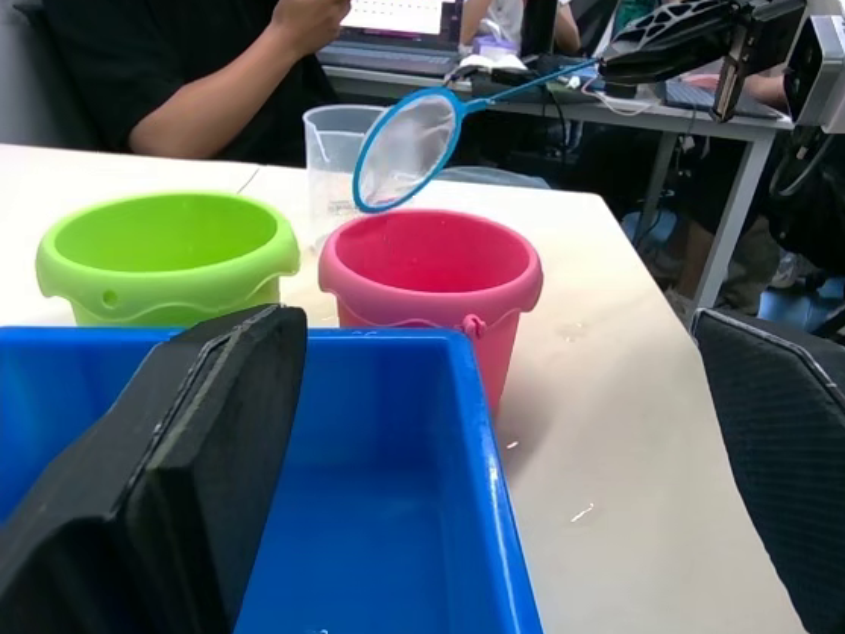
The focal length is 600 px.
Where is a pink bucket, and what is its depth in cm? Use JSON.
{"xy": [402, 269], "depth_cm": 37.0}
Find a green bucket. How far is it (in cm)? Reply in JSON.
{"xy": [176, 258], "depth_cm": 36.0}
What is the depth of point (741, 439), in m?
0.09
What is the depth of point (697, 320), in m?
0.10
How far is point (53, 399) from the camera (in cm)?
25.3
